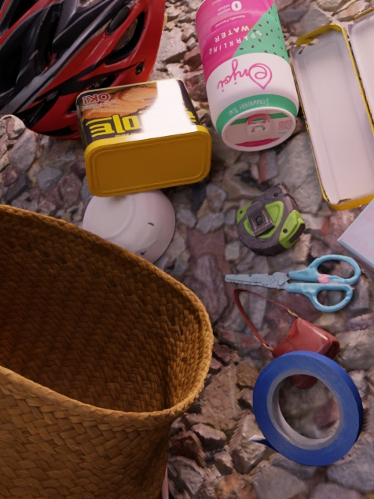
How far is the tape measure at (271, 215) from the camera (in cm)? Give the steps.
Edge pixels: (239, 239), (296, 203)
Real span parallel to the image plane ~ 6.6 cm
Apparent span = sqrt((296 - 239)**2 + (239 - 203)**2) = 67 px
Focal length ~ 720 px
Depth = focal length * real span / apparent span = 720 * 6.6 / 67 = 70.9 cm
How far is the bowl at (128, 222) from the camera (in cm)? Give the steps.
Edge pixels: (81, 225), (175, 225)
Real span parallel to the image plane ~ 10.3 cm
Apparent span = 175 - 81 = 94 px
Depth = focal length * real span / apparent span = 720 * 10.3 / 94 = 78.9 cm
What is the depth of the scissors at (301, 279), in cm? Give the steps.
Edge pixels: (225, 281), (350, 257)
Real span parallel to the image plane ~ 12.1 cm
Apparent span = sqrt((350 - 225)**2 + (281 - 257)**2) = 127 px
Depth = focal length * real span / apparent span = 720 * 12.1 / 127 = 68.6 cm
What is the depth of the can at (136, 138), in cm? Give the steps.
Edge pixels: (84, 155), (211, 136)
Real span parallel to the image plane ~ 13.8 cm
Apparent span = sqrt((211 - 84)**2 + (155 - 136)**2) = 128 px
Depth = focal length * real span / apparent span = 720 * 13.8 / 128 = 77.6 cm
